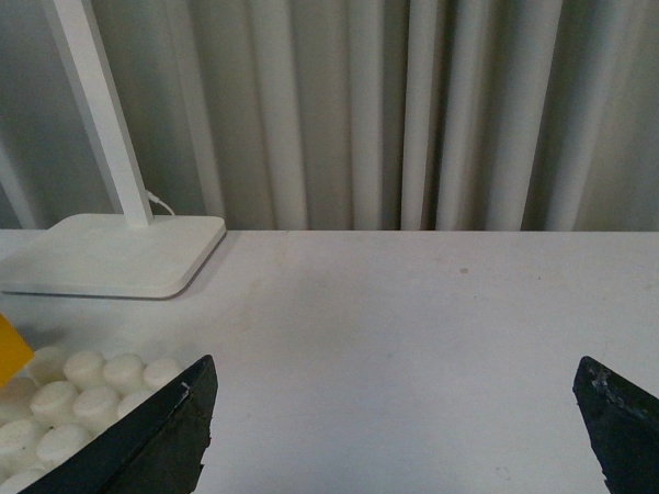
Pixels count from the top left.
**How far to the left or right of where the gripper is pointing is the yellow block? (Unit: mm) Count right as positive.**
-208

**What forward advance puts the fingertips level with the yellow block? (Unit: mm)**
121

